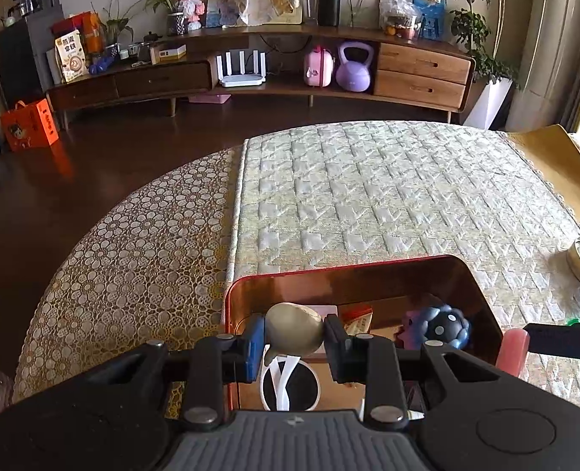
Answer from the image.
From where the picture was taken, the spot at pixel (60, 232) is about 1.025m away.
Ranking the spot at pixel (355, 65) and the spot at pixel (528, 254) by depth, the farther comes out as the spot at pixel (355, 65).
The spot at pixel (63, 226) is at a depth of 1.050m.
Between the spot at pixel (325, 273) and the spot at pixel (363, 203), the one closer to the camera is the spot at pixel (325, 273).
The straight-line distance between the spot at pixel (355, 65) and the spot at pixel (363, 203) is 1.335m.
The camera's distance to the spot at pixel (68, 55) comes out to 1.353m.
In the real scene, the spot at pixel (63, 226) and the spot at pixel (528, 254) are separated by 1.416m, point to point.
